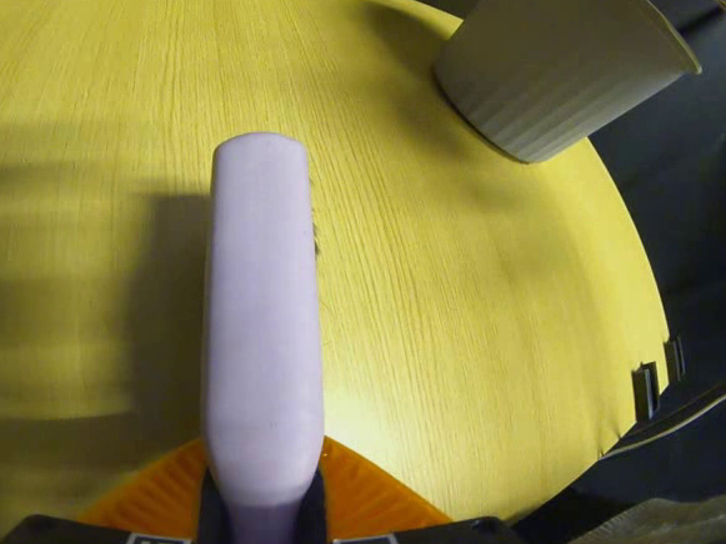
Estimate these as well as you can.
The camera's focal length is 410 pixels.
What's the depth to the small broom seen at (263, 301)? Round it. ~11 centimeters.
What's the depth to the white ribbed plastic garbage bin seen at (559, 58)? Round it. ~24 centimeters.
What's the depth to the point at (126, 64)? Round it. ~19 centimeters.
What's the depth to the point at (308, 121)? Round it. ~24 centimeters.
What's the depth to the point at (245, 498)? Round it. ~9 centimeters.
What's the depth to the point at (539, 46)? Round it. ~24 centimeters.
